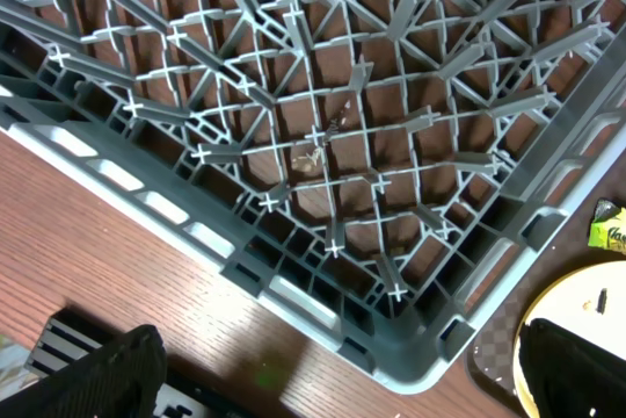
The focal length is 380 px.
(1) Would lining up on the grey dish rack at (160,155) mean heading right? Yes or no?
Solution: No.
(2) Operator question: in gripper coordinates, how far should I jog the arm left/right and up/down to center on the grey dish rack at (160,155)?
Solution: Left: 154 millimeters, down: 29 millimeters.
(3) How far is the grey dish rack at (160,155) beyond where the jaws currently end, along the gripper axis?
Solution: Approximately 245 millimeters.
